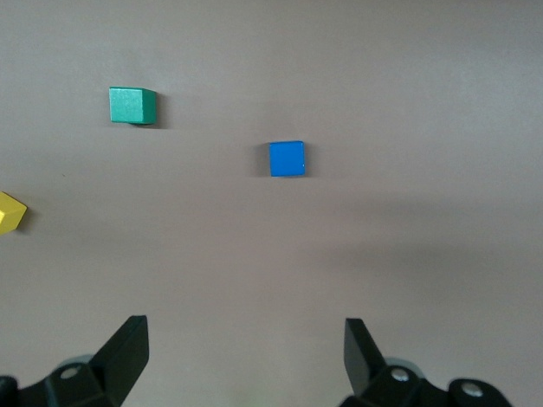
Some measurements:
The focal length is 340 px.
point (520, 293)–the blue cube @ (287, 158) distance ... 477 mm
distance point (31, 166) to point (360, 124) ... 541 mm
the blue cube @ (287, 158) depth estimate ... 489 mm
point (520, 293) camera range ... 578 mm
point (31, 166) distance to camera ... 551 mm
